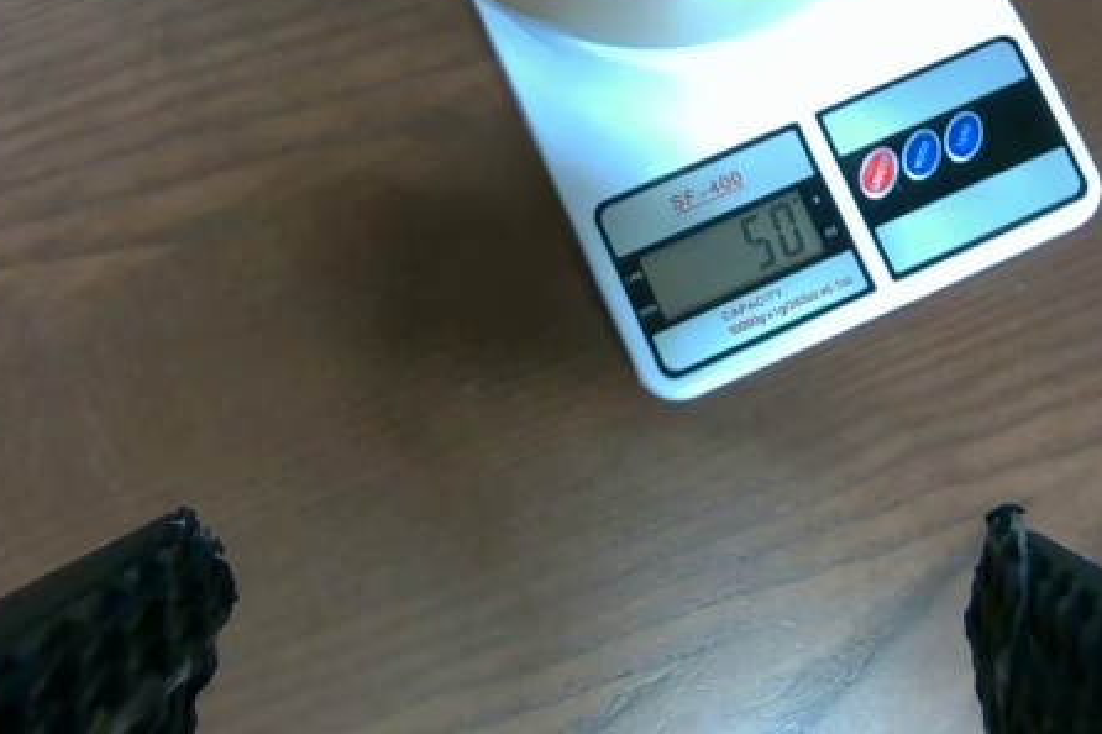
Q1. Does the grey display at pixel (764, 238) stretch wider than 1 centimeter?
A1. Yes

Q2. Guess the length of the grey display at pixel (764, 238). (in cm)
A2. Approximately 5.0 centimeters

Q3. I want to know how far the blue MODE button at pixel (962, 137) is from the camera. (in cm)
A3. Approximately 23.9 centimeters

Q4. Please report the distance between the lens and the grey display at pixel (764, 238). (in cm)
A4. Approximately 23.4 centimeters

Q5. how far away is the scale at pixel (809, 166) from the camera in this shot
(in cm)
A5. Approximately 23.7 centimeters

